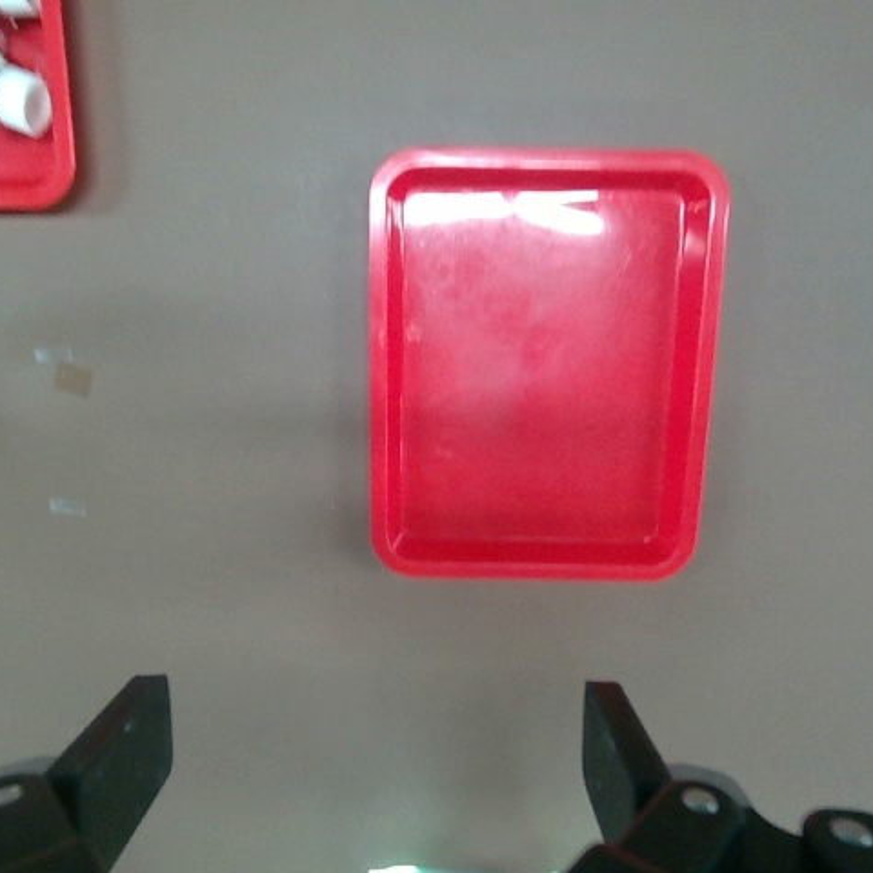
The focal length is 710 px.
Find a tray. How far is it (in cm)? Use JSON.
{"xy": [544, 282], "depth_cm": 55.1}
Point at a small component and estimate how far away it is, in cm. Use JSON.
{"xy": [8, 95], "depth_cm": 49.0}
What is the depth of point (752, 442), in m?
0.575
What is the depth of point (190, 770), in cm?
65.8
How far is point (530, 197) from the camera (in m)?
0.537
